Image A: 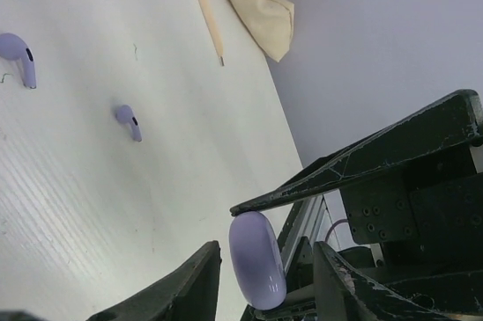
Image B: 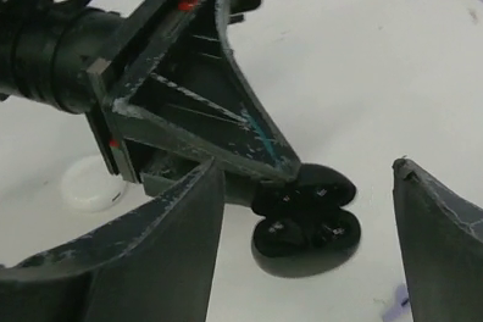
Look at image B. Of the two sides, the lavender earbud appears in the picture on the right.
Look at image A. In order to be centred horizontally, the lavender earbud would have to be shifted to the right.
